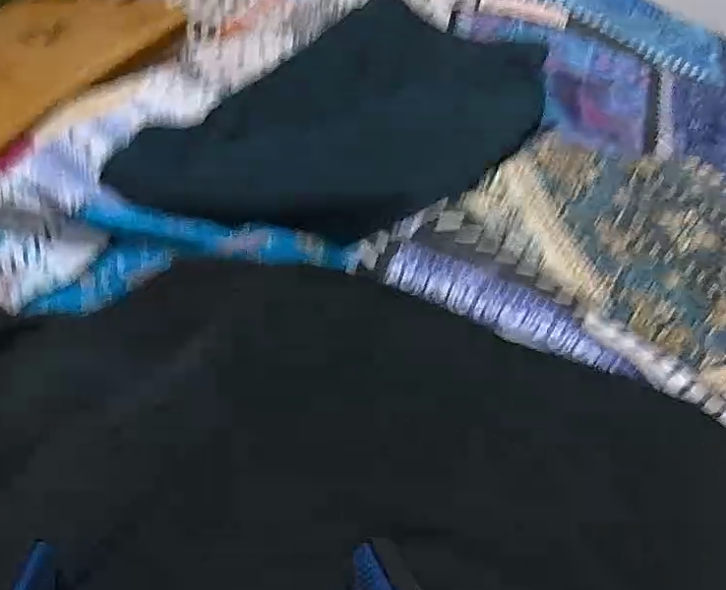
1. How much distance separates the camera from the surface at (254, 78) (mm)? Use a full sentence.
In this image, the depth of the surface at (254, 78) is roughly 452 millimetres.
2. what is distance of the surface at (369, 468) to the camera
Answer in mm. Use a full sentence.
Measured from the camera, the surface at (369, 468) is 155 millimetres away.
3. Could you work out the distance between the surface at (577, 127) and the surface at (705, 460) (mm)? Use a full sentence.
The direct distance between the surface at (577, 127) and the surface at (705, 460) works out to 379 millimetres.
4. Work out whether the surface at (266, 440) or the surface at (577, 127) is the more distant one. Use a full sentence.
Of the surface at (266, 440) and the surface at (577, 127), the one farther from the camera is the surface at (577, 127).
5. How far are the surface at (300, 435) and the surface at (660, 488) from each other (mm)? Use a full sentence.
The surface at (300, 435) and the surface at (660, 488) sit about 110 millimetres from each other.
